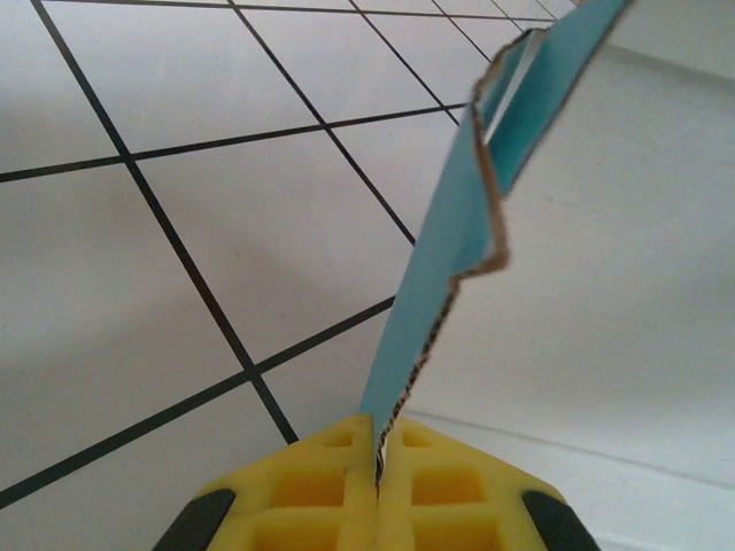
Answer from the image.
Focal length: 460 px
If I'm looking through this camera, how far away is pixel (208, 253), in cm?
17.0 cm
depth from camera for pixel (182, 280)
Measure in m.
0.160 m
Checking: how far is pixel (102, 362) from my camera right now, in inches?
5.4 in
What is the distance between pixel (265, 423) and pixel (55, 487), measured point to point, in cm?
5.7 cm
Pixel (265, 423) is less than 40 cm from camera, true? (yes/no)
yes
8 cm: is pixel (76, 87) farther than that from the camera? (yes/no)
yes
